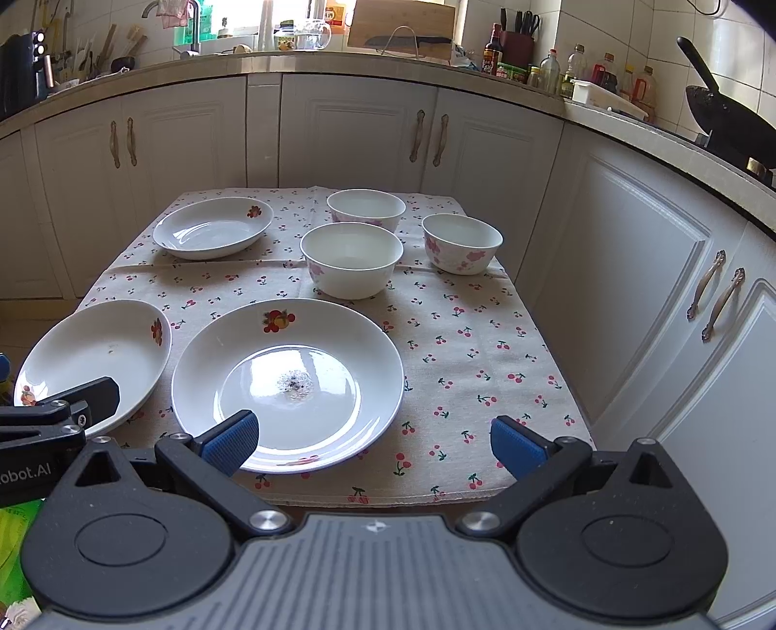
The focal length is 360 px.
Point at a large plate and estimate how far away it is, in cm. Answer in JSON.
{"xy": [319, 375], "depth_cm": 30.6}
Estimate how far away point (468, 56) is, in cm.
100.3
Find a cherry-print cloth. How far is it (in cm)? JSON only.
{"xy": [473, 351], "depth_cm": 35.0}
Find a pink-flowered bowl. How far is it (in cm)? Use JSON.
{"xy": [386, 204], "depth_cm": 52.3}
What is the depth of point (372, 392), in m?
0.287
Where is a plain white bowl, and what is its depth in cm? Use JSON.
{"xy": [351, 259], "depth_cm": 43.2}
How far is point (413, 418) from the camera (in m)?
0.284
